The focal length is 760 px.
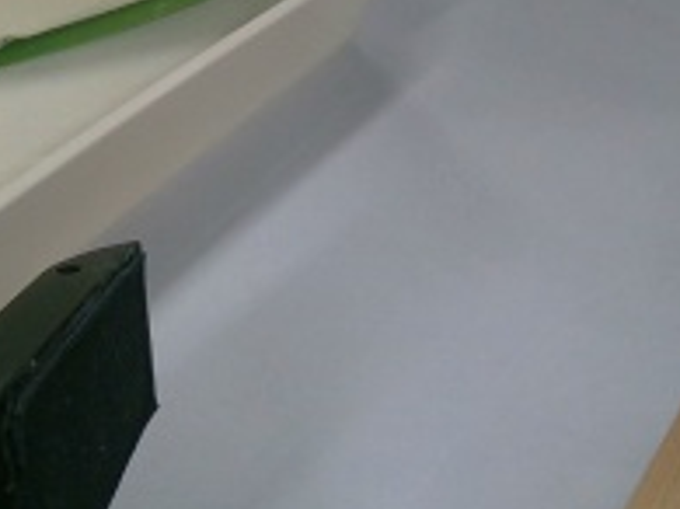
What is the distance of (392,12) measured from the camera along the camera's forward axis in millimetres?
260

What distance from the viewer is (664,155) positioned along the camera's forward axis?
0.844 feet

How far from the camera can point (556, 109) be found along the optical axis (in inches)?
10.05

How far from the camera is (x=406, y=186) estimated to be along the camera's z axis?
0.223m

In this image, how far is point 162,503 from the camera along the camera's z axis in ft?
0.531

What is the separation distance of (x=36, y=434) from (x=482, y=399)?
141 mm

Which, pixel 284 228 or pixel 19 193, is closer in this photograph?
pixel 19 193

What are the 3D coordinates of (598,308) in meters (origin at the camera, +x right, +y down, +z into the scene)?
(0.075, 0.016, 0.217)

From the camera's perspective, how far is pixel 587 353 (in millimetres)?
208

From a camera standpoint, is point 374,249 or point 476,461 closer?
point 476,461

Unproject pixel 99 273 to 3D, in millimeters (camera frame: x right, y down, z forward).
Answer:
(-29, 2, 91)

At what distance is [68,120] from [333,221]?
75 millimetres

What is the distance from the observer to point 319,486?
0.172m

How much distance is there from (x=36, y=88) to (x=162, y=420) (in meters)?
0.098

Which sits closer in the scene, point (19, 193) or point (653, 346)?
point (19, 193)

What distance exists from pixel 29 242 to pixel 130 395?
71 millimetres

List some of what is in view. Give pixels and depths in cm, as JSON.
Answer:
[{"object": "tray", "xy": [197, 81], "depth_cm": 16.0}]

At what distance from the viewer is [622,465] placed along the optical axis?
0.193 m
